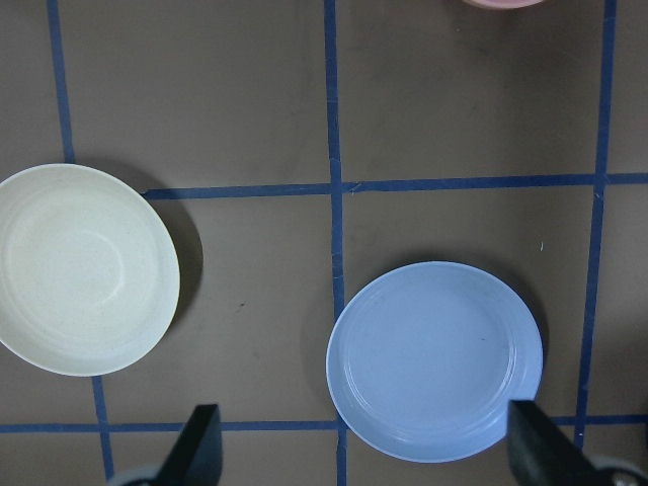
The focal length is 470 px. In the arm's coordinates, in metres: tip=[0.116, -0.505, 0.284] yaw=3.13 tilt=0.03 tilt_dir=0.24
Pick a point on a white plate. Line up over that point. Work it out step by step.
White plate: at (435, 344)
Spot straight below the gripper: (349, 266)
Gap right in the picture ≈ 0.083 m
Gap up in the picture ≈ -0.078 m
Picture right, in the arm's axes = (cos(yaw), sin(yaw)) = (cos(3.13), sin(3.13)) = (-1.000, 0.012)
Picture up, in the arm's axes = (-sin(yaw), cos(yaw)) = (-0.012, -1.000)
Move = gap right × picture right + gap up × picture up = 0.083 × (-1.000, 0.012) + (-0.078) × (-0.012, -1.000) = (-0.082, 0.079) m
Target = tip + move = (0.116, -0.505) + (-0.082, 0.079) = (0.034, -0.426) m
Length of the move = √((-0.082)² + 0.079²) = 0.114 m
Lined up to begin with (within 0.02 m)? 0.114 ≥ 0.02, so no
